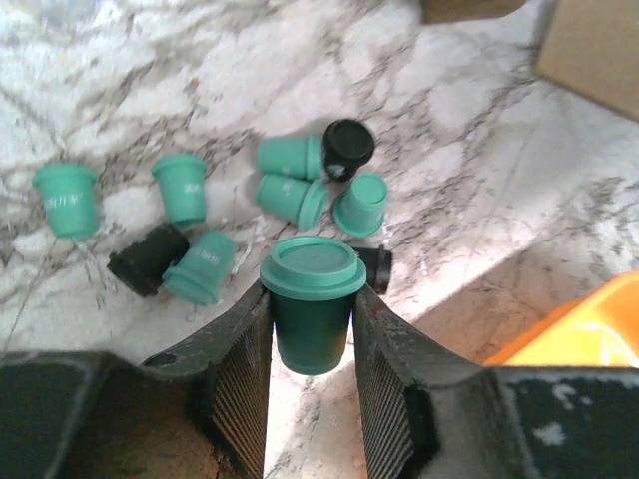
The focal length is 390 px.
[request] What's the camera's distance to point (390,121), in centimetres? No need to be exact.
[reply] approx. 32 centimetres
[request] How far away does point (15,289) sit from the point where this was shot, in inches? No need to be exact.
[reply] approx. 10 inches
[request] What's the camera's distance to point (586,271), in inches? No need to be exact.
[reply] approx. 12 inches
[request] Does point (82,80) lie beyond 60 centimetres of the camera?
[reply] no
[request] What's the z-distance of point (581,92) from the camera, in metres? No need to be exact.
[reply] approx. 0.35 metres
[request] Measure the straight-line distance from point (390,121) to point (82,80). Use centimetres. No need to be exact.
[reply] approx. 24 centimetres
